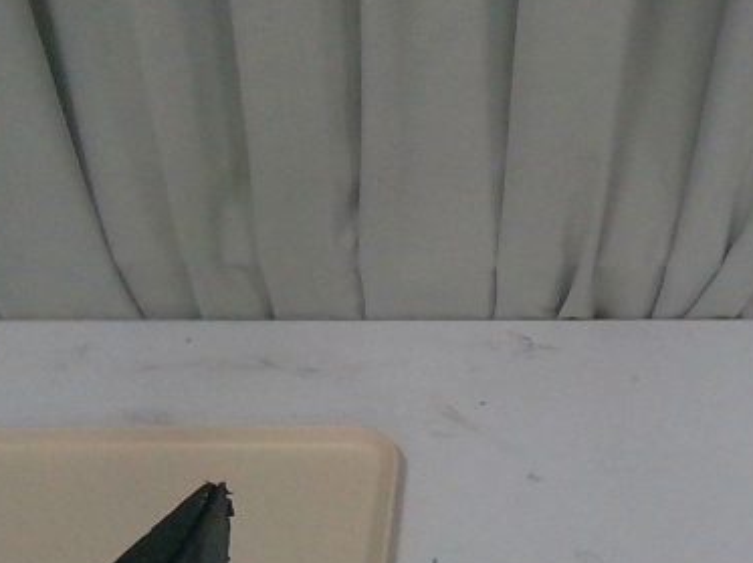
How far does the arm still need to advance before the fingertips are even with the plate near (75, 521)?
10.0 inches
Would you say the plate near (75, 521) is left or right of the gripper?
Left
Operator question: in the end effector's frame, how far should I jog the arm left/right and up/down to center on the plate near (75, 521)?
8.9 inches left; 10.3 inches down
